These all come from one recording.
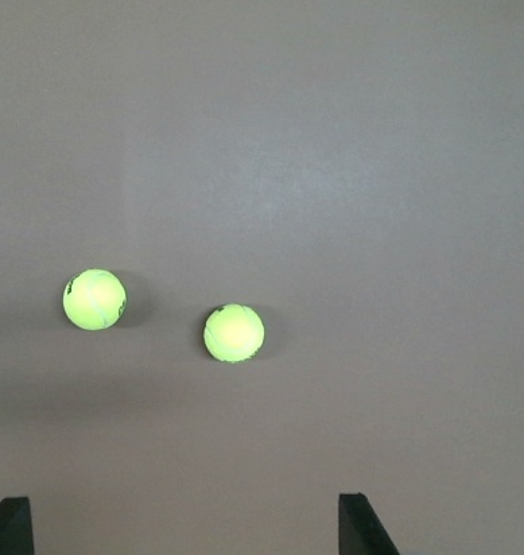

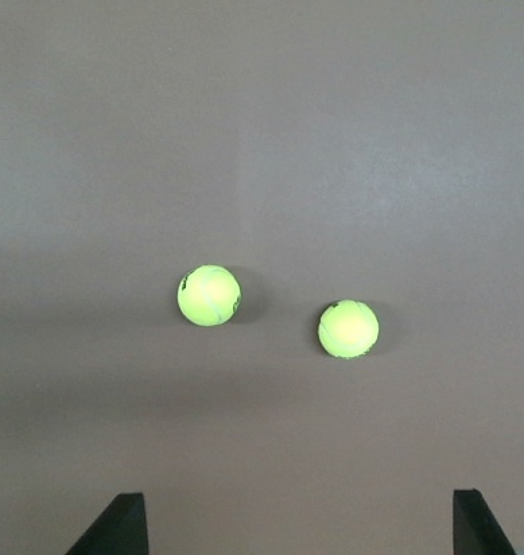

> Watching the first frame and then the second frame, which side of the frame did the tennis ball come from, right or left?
left
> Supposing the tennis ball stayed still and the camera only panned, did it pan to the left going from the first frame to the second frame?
yes
